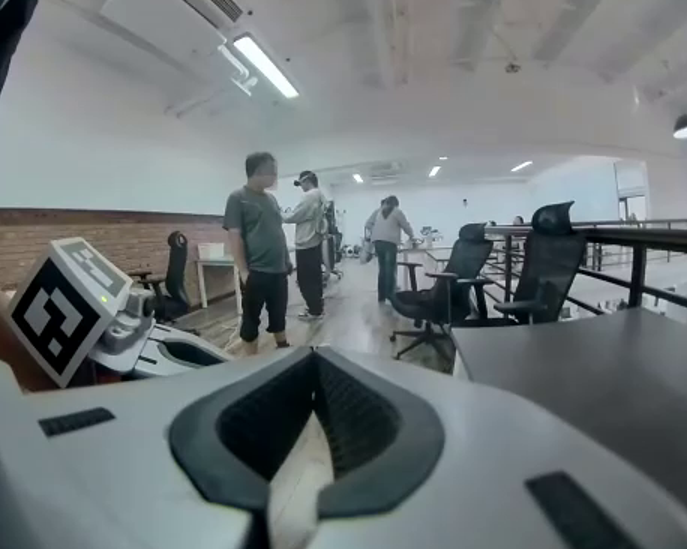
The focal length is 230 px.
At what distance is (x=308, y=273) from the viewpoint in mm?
2672

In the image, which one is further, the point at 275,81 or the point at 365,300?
the point at 365,300

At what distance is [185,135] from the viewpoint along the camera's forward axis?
226.5cm

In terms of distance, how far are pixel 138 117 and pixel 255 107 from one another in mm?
1826

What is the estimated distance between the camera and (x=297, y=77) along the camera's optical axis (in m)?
2.51

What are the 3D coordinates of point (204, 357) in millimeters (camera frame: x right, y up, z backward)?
(-120, -78, -177)

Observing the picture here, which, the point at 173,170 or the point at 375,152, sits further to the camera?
the point at 375,152

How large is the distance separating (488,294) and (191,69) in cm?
452.4

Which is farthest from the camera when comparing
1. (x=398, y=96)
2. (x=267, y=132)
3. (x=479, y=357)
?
(x=267, y=132)

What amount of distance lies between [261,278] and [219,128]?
120.08 inches

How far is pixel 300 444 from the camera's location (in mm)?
1060

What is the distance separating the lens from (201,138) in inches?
99.94

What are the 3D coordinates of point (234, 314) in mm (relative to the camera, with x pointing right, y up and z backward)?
(-1485, -586, -2930)

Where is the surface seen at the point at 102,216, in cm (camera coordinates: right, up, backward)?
(-246.3, 50.4, -151.9)

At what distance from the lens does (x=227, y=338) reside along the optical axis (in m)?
2.20

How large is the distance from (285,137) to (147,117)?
7.414ft

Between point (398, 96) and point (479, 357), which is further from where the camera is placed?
point (398, 96)

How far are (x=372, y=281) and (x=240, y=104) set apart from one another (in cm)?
397.1

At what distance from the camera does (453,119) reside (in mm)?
2850

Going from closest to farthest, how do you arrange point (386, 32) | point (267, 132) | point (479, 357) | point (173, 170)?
point (479, 357)
point (386, 32)
point (173, 170)
point (267, 132)

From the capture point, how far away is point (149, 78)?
1.48 meters

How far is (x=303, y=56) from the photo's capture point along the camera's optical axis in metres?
2.11

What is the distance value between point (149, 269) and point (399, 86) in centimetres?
444.7
